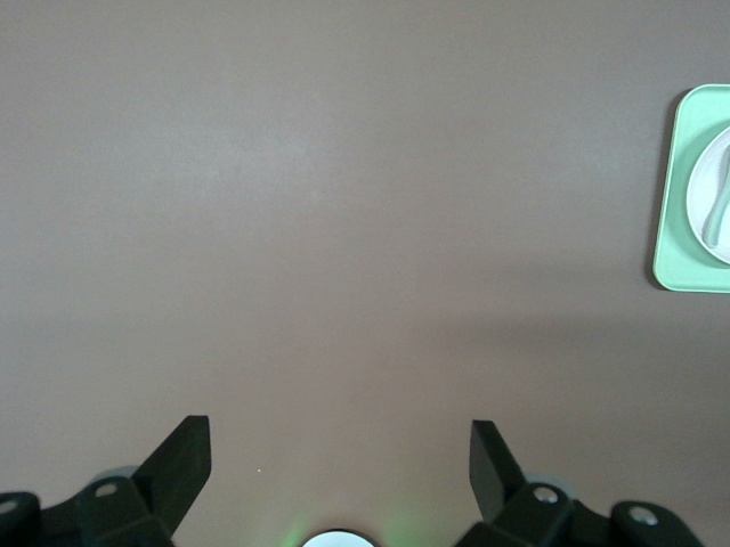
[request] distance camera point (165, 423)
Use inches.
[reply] ~26.8 in.
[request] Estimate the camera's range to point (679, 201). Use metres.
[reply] ~0.581 m.
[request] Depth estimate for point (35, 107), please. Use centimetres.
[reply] ~61.4 cm.
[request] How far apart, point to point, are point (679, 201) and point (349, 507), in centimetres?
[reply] ~64.7 cm.
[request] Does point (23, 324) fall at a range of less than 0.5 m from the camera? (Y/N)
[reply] N.
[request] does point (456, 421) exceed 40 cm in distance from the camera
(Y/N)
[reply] Y.
